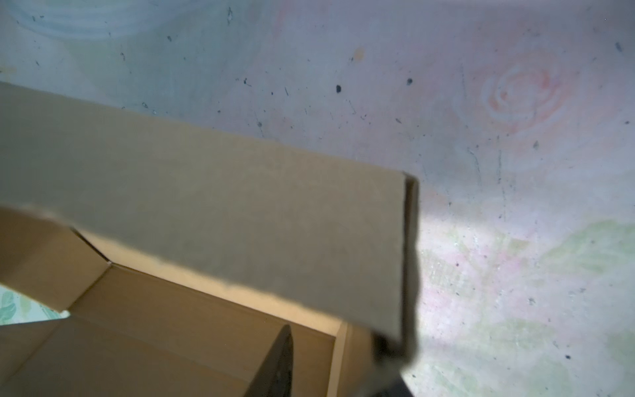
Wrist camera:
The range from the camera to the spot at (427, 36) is 4.8 in.
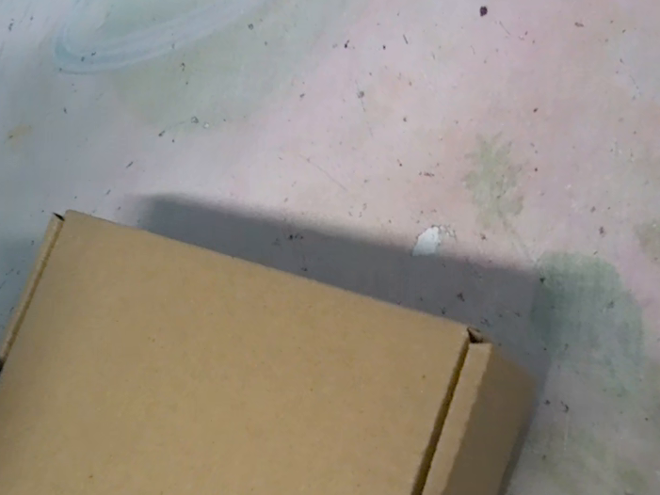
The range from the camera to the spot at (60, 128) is 15.8 in.
